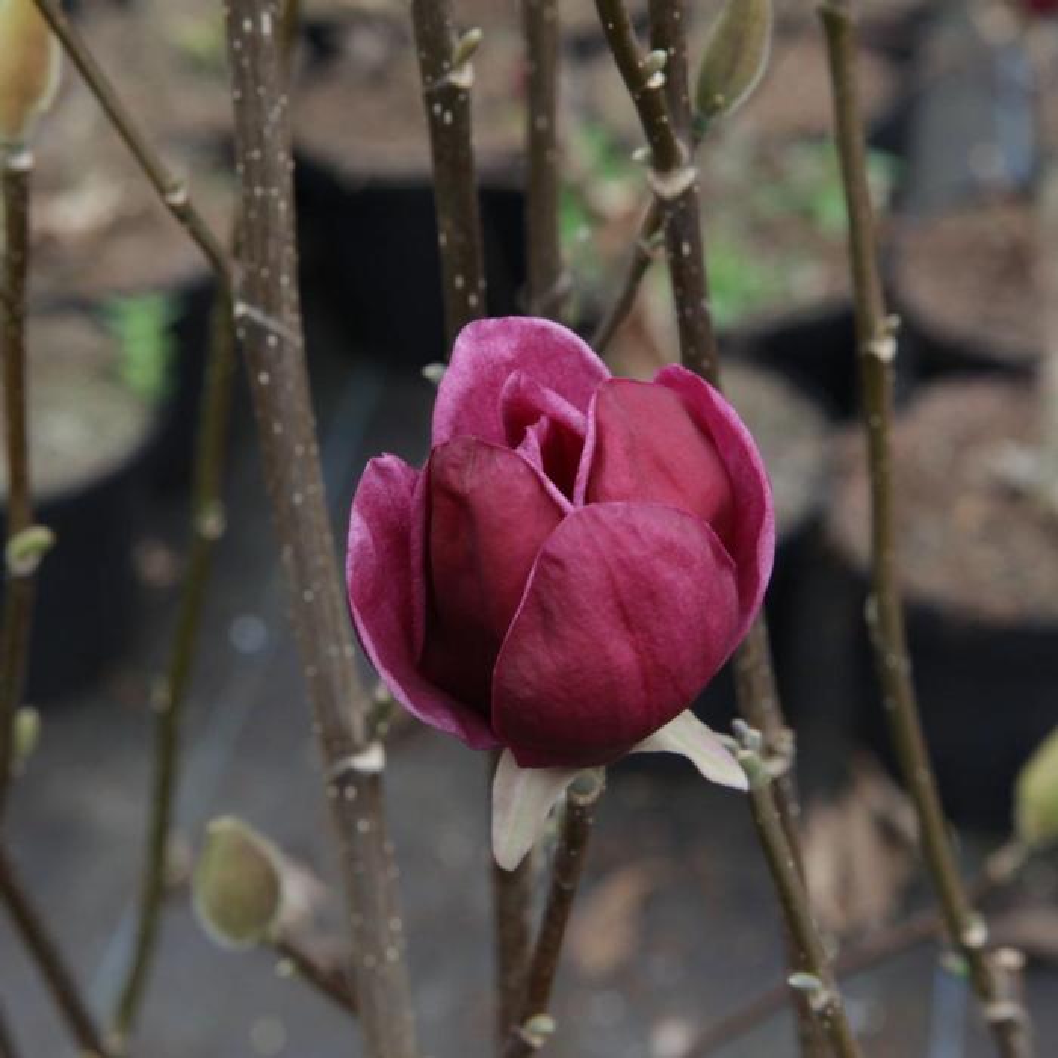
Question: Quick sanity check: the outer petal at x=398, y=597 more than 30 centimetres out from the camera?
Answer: Yes

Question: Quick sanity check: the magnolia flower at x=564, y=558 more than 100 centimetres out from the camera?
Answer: No

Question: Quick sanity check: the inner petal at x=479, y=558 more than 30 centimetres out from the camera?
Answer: Yes

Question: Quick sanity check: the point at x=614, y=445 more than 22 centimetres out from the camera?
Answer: Yes

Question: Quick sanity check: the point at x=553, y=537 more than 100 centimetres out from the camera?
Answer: No

